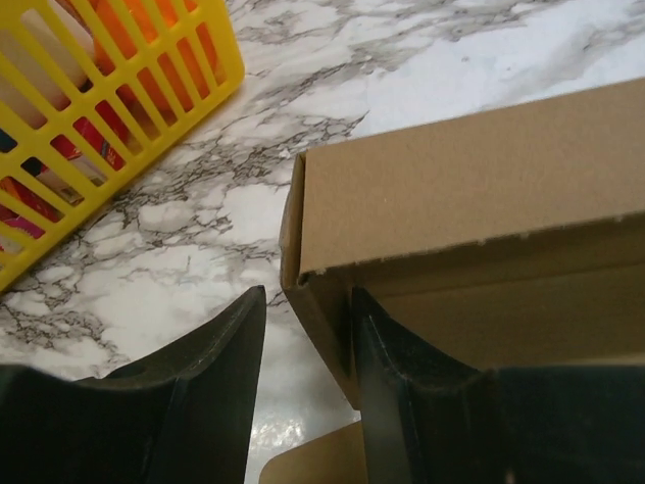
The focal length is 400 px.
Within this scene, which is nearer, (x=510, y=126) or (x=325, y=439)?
(x=510, y=126)

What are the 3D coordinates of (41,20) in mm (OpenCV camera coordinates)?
(-125, -98, 178)

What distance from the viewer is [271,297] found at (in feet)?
0.664

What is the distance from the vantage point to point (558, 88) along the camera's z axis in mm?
226

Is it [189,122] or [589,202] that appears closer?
[589,202]

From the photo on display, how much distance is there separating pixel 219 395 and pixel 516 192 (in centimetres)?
8.3

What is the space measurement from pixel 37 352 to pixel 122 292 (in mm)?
56

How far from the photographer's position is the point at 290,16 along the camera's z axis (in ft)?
1.068

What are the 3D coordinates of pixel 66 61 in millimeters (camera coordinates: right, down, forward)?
(-125, -88, 194)

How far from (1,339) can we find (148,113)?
0.157m

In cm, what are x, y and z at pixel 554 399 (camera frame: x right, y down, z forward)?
(1.9, 1.3, 3.2)

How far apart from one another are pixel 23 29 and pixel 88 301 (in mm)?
138

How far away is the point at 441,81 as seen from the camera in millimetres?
250

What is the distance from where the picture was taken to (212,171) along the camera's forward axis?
25.7 centimetres

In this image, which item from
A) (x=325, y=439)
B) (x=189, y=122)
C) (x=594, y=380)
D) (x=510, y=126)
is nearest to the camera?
(x=594, y=380)

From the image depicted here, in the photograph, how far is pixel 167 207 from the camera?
0.823 feet

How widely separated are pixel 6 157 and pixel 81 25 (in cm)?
7.4

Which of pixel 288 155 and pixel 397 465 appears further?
pixel 288 155

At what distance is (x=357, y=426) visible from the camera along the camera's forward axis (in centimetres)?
16.3

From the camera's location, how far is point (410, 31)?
0.921ft

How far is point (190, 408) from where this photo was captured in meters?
0.066

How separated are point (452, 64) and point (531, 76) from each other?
47mm

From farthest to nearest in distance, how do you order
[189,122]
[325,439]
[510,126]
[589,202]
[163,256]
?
[189,122] > [163,256] > [325,439] > [510,126] > [589,202]
